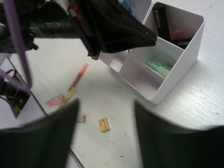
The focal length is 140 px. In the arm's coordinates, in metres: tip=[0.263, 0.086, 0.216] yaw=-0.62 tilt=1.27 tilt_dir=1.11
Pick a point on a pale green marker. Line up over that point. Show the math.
Pale green marker: at (158, 67)
Spot straight below the gripper: (150, 119)
Gap right in the image ≈ 0.034 m
Gap up in the image ≈ 0.121 m
Image right, in the arm's axes = (cos(yaw), sin(yaw)) = (cos(-0.62), sin(-0.62)) = (0.814, -0.581)
Image up, in the arm's axes = (-sin(yaw), cos(yaw)) = (0.581, 0.814)
Move = gap right × image right + gap up × image up = 0.034 × (0.814, -0.581) + 0.121 × (0.581, 0.814) = (0.098, 0.079) m
New position = tip + move = (0.263, 0.086) + (0.098, 0.079) = (0.361, 0.165) m
Length of the move = √(0.098² + 0.079²) = 0.126 m
Lined up already (within 0.02 m)? 0.126 ≥ 0.02, so no
